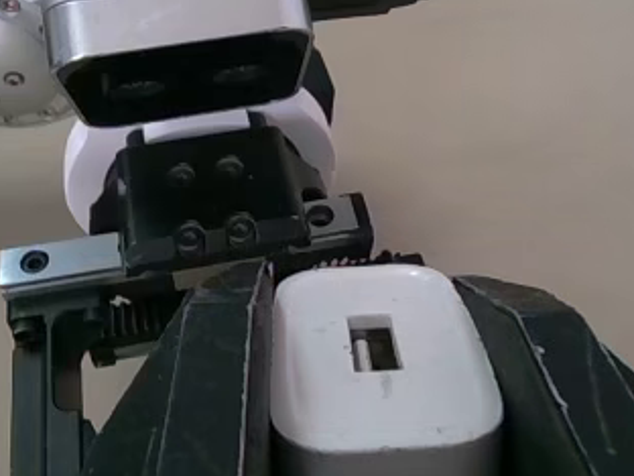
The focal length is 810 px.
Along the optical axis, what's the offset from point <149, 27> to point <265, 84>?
About 0.031 metres further away.

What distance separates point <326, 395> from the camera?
I'd estimate 0.077 metres.

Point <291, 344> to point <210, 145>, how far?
Best guess: 0.097 metres.

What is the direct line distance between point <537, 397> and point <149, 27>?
Around 0.080 metres, point to point.

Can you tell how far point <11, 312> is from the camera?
Depth: 0.164 metres.

